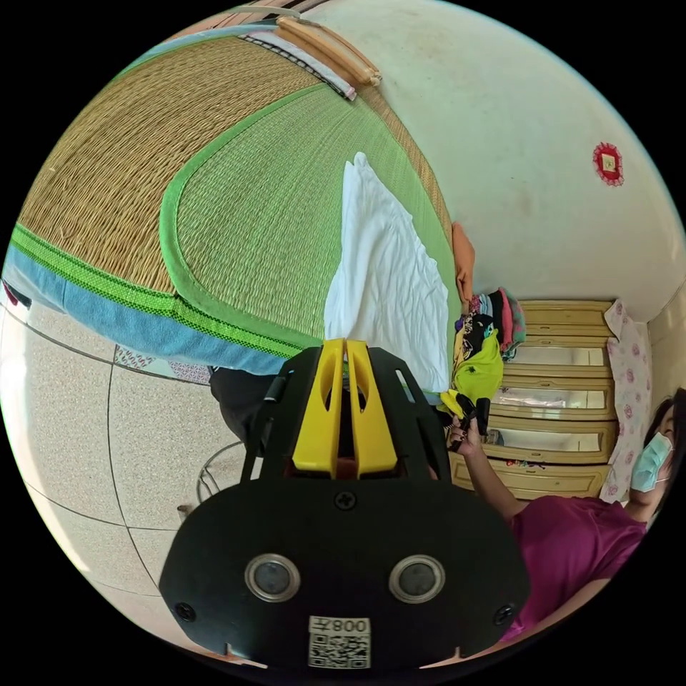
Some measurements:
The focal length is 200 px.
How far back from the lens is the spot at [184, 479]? Roughly 49.1 cm from the viewpoint.
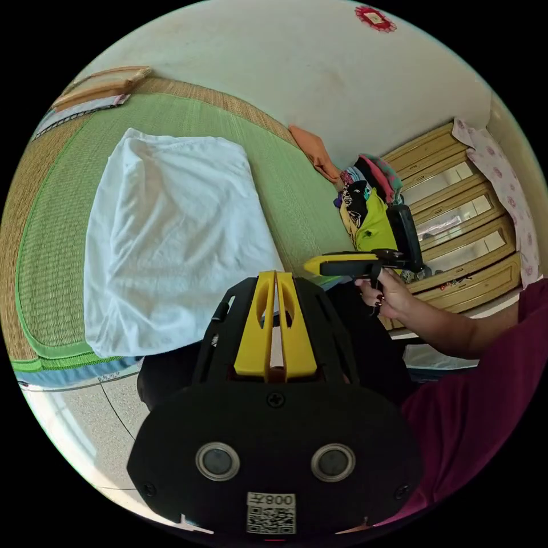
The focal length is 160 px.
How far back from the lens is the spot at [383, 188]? Roughly 97.6 cm from the viewpoint.
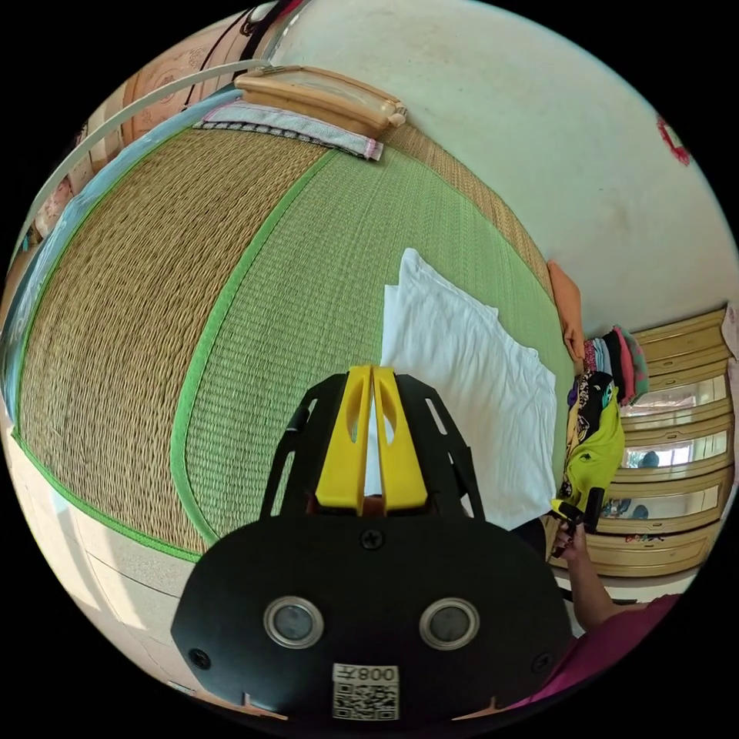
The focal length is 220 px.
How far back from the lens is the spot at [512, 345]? Roughly 37.6 cm from the viewpoint.
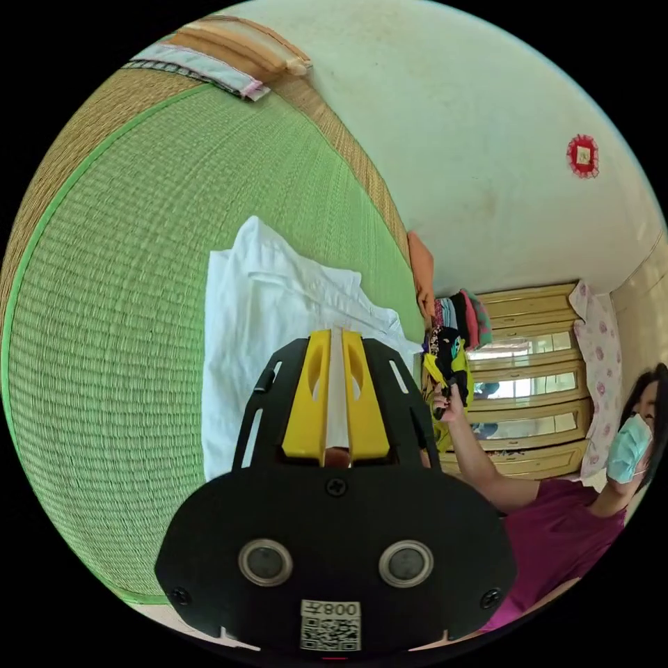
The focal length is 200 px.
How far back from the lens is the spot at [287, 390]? Roughly 8.3 cm from the viewpoint.
